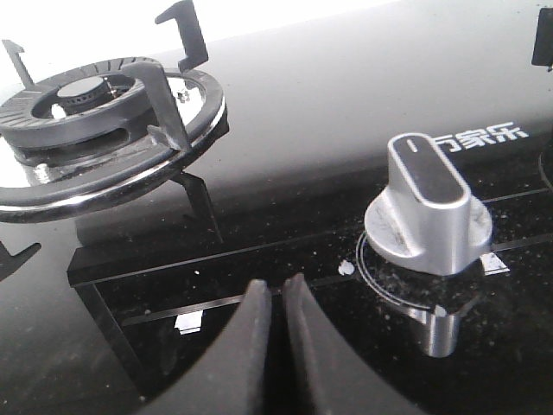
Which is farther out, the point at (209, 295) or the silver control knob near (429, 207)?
the point at (209, 295)
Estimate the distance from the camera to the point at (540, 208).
0.169 meters
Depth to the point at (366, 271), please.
0.158 meters
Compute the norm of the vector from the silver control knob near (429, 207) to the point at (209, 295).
0.088 meters
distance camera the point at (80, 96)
0.286 meters
